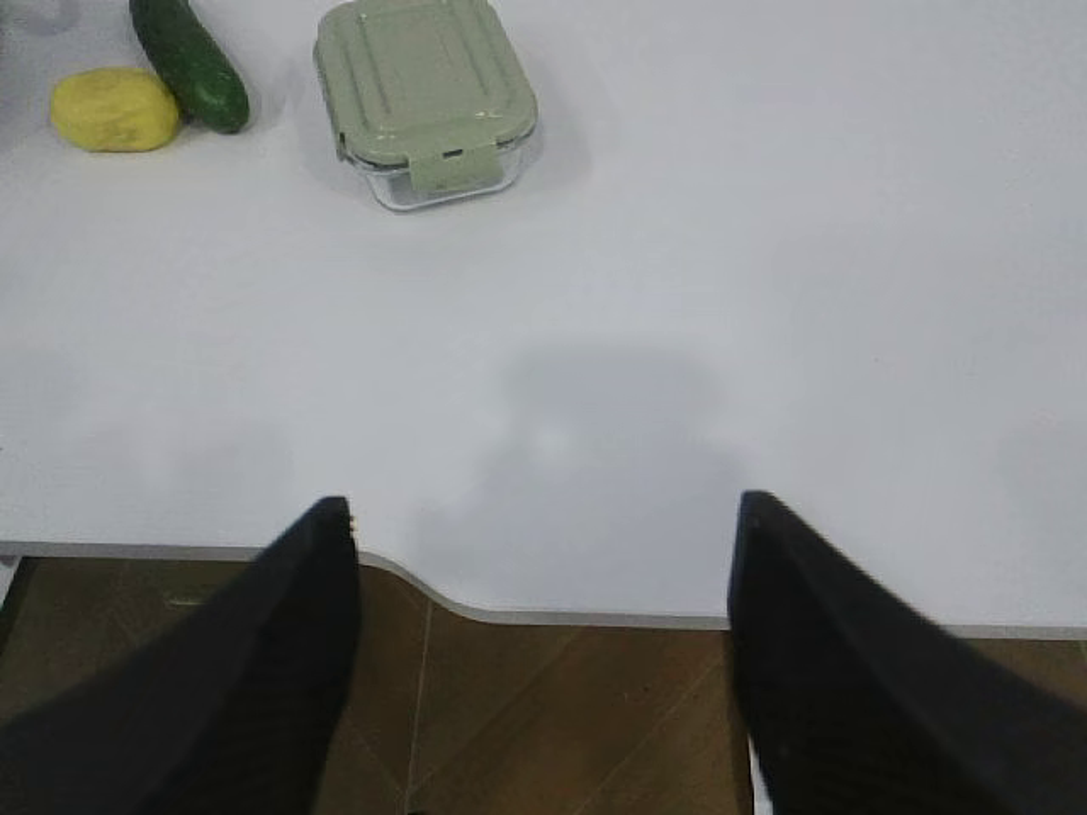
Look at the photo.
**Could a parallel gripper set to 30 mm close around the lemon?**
No.

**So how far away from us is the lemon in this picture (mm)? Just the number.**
472

